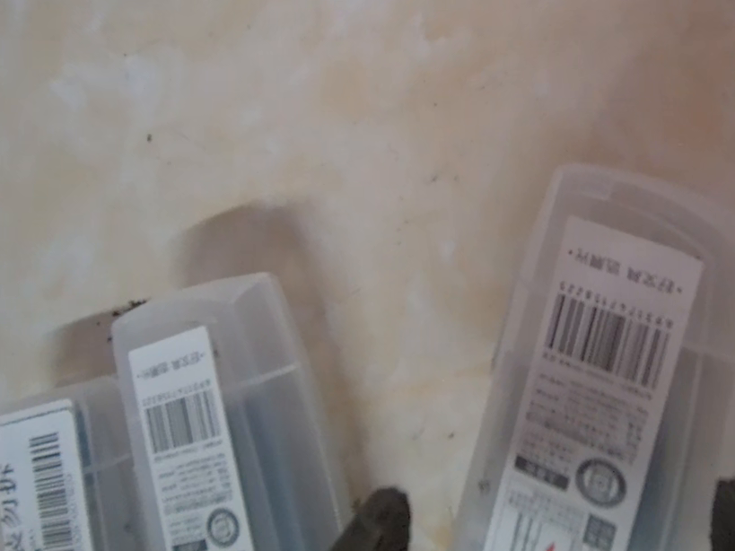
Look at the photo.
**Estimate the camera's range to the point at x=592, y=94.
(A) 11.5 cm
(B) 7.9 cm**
A

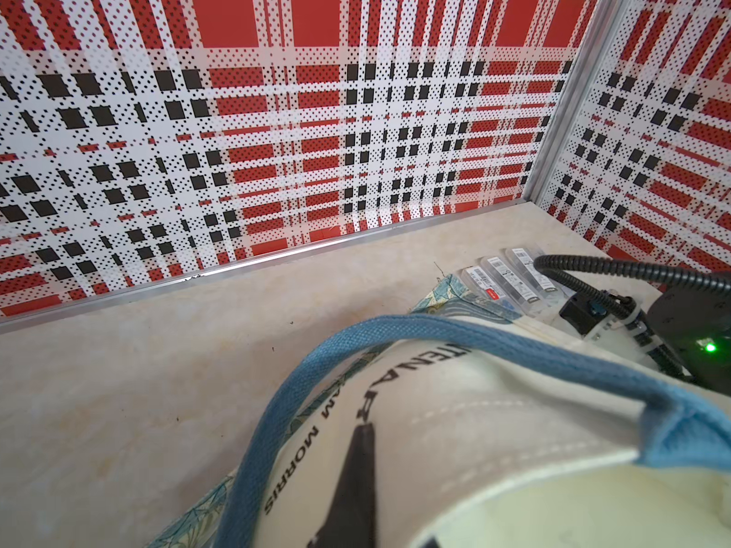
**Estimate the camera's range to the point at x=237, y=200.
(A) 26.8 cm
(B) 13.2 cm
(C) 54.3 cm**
C

